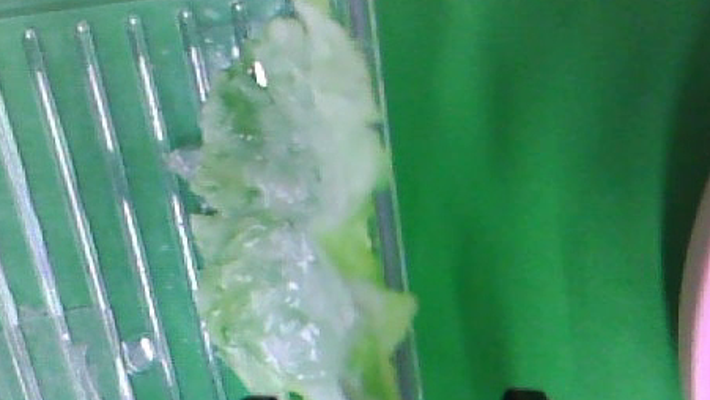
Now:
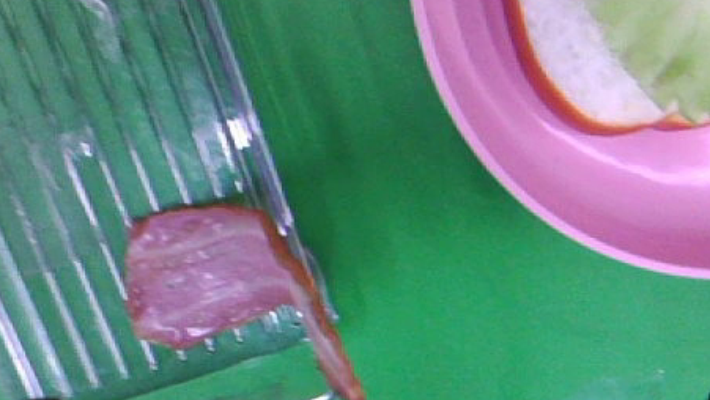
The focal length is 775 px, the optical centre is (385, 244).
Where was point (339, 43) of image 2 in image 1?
[539, 284]
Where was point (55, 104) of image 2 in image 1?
[117, 296]
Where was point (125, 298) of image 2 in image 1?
out of view
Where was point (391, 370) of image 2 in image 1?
out of view
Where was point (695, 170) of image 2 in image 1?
out of view
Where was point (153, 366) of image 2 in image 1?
out of view
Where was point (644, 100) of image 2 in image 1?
out of view
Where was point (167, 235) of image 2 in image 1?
out of view
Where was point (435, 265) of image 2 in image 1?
out of view
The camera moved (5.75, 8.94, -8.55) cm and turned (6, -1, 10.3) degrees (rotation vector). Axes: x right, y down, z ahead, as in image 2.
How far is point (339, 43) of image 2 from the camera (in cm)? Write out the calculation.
In image 1: (539, 284)
Lens distortion: small
Corrected for the turn = (539, 284) rotated by (-6, 1, -10.3) degrees = (567, 336)
Parallax in y = 336 - 43 = 293 px
Pixels from centre = 336 - 244 = 92 px
Depth = (focal length * move down - pixels from centre * move ahead) / parallax = (775 * 8.94 - 92 * (-8.55)) / 293 = (6928.5 - (-786.6)) / 293 = 7715.1 / 293 = 26.3 cm
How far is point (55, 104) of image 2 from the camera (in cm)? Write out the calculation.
In image 1: (117, 296)
Lens distortion: small
Corrected for the turn = (117, 296) rotated by (-6, 1, -10.3) degrees = (149, 424)
Parallax in y = 424 - 104 = 320 px
Pixels from centre = 424 - 244 = 180 px
Depth = (focal length * move down - pixels from centre * move ahead) / parallax = (775 * 8.94 - 180 * (-8.55)) / 320 = (6928.5 - (-1539)) / 320 = 8467.5 / 320 = 26.5 cm
